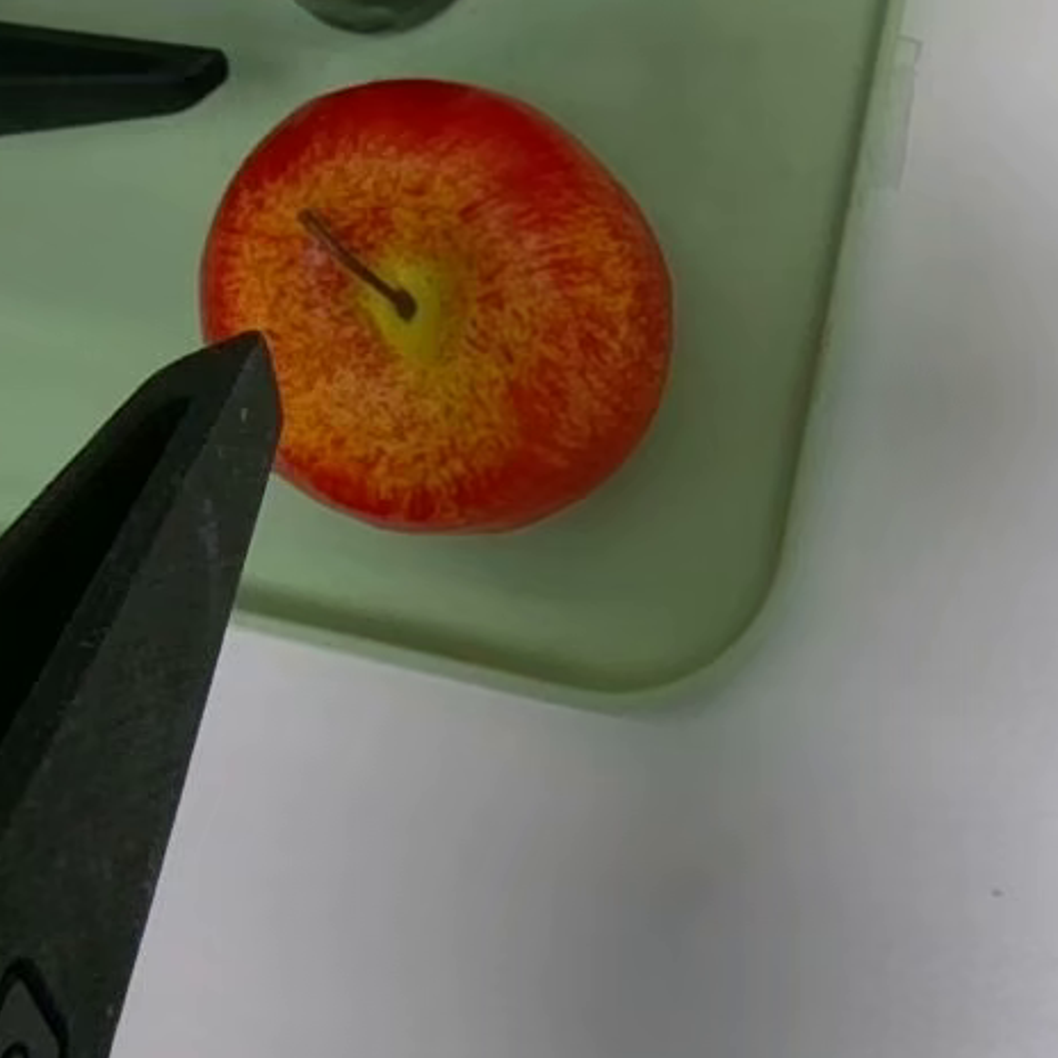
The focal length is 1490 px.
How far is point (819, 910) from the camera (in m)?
0.278
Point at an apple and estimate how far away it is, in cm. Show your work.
Location: (436, 258)
Edges: (331, 94), (551, 514)
Size in pixels = √((551 − 331)² + (514 − 94)²) = 474 px
Physical size ≈ 7.7 cm
Depth = focal length × physical size ÷ size in pixels = 1490 × 7.7 ÷ 474 = 24.2 cm
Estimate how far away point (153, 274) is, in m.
0.318
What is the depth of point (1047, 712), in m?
0.274
